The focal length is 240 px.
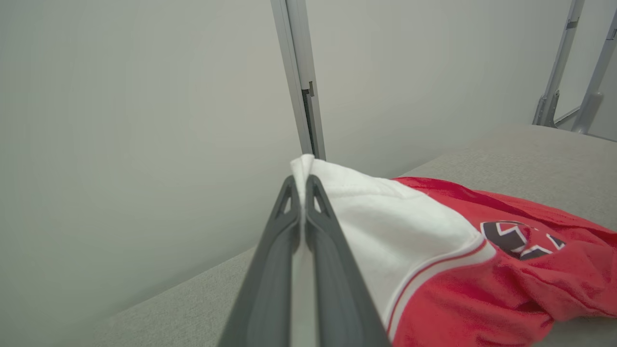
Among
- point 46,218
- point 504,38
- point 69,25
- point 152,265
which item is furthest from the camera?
point 504,38

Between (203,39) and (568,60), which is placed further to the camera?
(568,60)

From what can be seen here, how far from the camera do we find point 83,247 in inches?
18.63

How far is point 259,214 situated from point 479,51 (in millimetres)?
768

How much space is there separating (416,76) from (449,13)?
166 mm

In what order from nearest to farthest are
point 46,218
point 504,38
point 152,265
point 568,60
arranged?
point 46,218 → point 152,265 → point 504,38 → point 568,60

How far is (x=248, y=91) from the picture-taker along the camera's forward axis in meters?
0.470

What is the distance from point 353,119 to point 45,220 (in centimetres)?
67.7

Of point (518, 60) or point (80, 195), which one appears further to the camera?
point (518, 60)

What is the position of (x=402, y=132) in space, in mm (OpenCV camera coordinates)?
(270, -103, 679)

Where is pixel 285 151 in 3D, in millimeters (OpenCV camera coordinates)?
(-55, -39, 560)

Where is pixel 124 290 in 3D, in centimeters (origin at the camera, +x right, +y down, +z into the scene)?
(-44.6, 29.7, 55.3)

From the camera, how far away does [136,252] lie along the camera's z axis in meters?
0.526

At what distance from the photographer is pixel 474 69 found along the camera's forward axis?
67.6 cm

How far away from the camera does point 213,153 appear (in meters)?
0.496

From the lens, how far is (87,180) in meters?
0.425

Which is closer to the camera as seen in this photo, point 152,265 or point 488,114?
point 152,265

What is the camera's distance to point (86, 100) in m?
0.374

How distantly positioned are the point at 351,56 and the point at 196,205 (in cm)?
48.1

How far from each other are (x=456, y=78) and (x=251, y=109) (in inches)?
23.08

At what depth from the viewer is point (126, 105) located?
1.310 ft

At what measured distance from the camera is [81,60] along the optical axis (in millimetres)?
350

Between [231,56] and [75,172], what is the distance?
1.165 feet
